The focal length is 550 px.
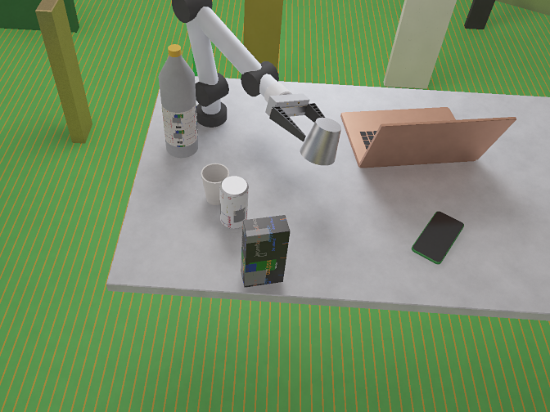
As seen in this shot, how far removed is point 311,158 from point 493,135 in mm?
484

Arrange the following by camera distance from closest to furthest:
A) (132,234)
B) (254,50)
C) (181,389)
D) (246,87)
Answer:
(132,234)
(246,87)
(181,389)
(254,50)

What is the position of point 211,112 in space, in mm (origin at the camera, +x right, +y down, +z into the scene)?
(-179, -264, 1535)

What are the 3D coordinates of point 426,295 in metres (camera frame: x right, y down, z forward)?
(0.332, 0.198, 1.228)

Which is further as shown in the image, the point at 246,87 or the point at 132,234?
the point at 246,87

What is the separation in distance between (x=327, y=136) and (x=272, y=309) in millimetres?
1170

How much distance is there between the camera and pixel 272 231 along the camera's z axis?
1.084 m

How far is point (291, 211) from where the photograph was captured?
136.5 centimetres

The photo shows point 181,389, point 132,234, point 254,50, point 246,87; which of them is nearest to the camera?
point 132,234

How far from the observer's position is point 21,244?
2.372m

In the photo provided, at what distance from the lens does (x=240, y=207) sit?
49.46 inches

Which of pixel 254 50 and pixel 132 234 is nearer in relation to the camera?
pixel 132 234

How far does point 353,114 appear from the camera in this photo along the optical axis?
5.305 ft

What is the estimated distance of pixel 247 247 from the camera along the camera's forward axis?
109.7cm

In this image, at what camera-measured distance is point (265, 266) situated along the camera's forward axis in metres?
1.163

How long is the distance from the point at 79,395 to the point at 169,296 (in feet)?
1.682

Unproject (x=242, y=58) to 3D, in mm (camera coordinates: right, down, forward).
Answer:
(-83, -380, 1405)

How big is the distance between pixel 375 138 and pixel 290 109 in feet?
0.712

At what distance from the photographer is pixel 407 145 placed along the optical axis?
1392mm

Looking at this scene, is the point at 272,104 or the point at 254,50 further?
the point at 254,50

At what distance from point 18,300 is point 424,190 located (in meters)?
1.673

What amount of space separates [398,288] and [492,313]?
0.206 meters

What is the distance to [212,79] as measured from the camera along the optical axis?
1466 mm
